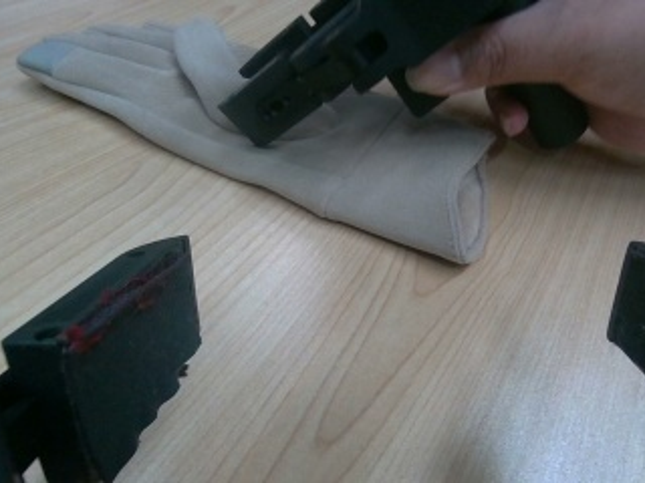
true distance the spot at pixel (341, 59) to the spot at pixel (521, 151) - 11.1 cm
the spot at pixel (643, 427) depth from viewpoint - 11.8 cm
closest between the spot at pixel (525, 304) and the spot at pixel (136, 168) - The spot at pixel (525, 304)
